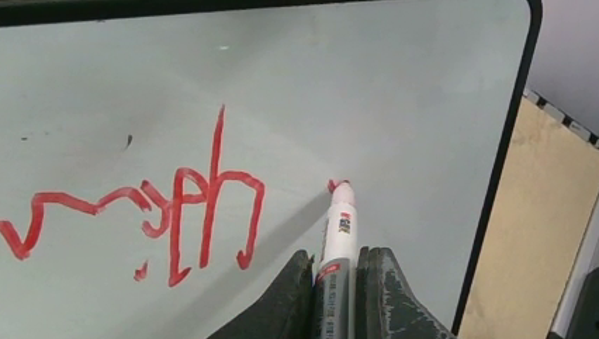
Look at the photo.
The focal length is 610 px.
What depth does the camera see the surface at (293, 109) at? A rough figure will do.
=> I'd say 19 cm.
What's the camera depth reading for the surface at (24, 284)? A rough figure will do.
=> Approximately 18 cm.
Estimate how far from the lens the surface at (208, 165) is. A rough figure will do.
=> Around 19 cm.
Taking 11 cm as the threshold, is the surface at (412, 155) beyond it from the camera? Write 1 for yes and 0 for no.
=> 1
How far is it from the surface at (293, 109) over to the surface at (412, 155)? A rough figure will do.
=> Approximately 6 cm.
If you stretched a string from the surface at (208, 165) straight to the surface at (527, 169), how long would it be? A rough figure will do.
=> I get 35 cm.
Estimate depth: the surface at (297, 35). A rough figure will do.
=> I'd say 18 cm.
